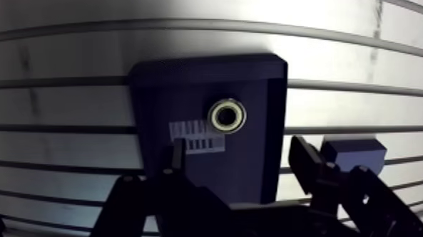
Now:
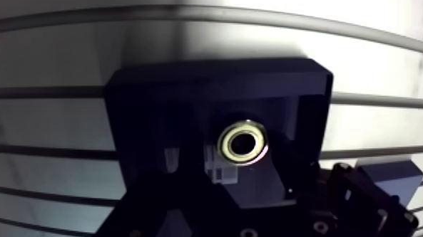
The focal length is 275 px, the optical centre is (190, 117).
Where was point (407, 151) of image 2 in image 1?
[371, 131]
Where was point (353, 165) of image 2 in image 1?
[320, 140]
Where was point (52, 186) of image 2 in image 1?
[78, 159]
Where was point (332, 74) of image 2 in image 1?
[286, 62]
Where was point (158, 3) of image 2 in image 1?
[165, 17]
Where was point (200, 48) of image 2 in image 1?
[195, 48]
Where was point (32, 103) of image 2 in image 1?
[68, 90]
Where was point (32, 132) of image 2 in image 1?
[66, 113]
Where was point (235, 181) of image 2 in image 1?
[223, 149]
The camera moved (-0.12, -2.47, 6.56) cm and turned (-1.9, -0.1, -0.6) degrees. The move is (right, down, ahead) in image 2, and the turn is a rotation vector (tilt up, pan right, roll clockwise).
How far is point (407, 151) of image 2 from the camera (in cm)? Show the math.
Match in image 1: (371, 131)
Lens distortion: too large to triangulate
Depth: about 20.7 cm
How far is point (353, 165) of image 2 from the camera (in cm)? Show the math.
Match in image 1: (320, 140)
Lens distortion: too large to triangulate
Depth: about 20.7 cm
